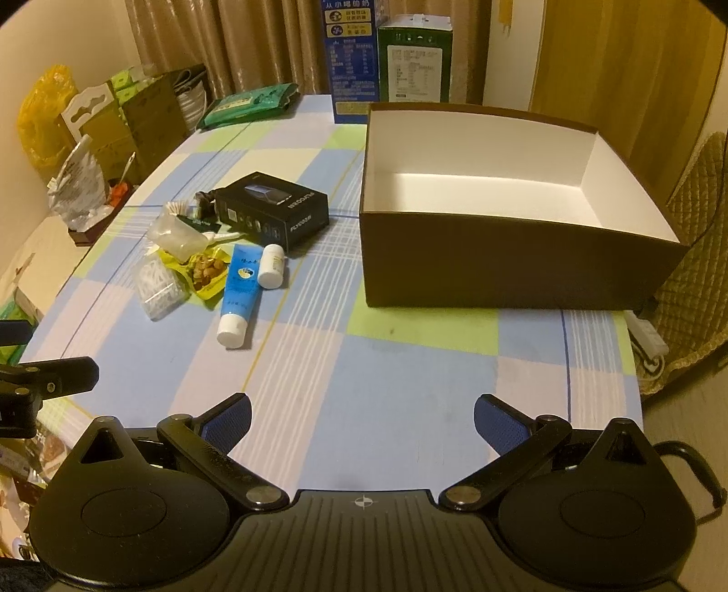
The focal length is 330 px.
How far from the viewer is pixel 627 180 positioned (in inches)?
12.16

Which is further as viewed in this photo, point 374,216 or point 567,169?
point 567,169

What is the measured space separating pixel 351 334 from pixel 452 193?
25.1 centimetres

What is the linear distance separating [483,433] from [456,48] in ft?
5.01

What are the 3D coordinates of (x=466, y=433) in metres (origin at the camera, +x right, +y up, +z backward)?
(0.085, -0.096, -0.258)

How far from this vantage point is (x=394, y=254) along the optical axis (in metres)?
0.27

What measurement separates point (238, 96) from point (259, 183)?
433 mm

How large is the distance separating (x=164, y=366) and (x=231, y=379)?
0.08 meters

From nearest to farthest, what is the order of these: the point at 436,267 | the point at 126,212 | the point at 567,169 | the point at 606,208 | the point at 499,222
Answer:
the point at 499,222, the point at 436,267, the point at 606,208, the point at 567,169, the point at 126,212

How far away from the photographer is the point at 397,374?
294 mm

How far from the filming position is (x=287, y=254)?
1.279 ft

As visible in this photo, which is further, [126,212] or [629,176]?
[126,212]

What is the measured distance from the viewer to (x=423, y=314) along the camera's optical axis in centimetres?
32.8

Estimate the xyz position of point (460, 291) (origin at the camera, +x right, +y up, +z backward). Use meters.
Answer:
(0.091, 0.023, -0.306)

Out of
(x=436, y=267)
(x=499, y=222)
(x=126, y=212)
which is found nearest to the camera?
(x=499, y=222)

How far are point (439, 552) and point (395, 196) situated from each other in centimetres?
43.8

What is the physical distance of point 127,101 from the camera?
0.82 m

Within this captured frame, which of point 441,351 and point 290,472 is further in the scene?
point 441,351

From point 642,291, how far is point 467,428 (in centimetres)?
25.0

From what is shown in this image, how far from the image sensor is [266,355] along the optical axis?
0.31 m

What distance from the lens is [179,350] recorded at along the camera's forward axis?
318 mm

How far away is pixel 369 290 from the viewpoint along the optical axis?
0.32 metres

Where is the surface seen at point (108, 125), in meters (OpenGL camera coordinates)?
(-0.928, 0.697, -0.837)
